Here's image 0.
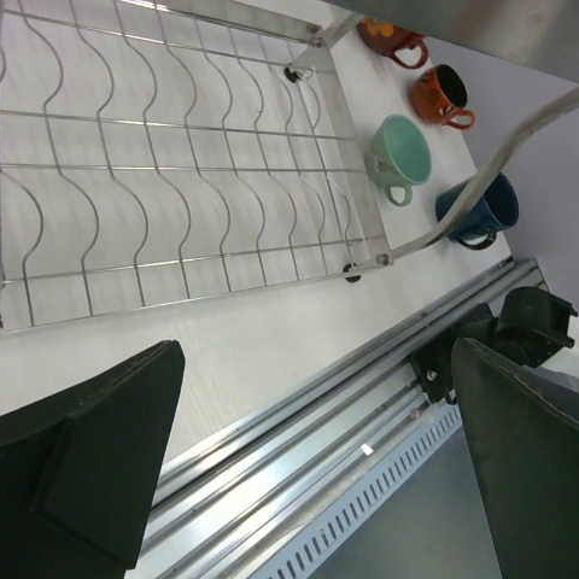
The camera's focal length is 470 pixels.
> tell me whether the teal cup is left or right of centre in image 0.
right
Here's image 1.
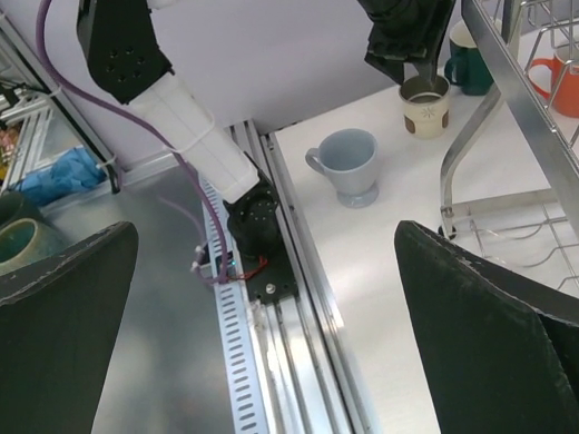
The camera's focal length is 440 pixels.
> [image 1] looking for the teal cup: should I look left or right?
right
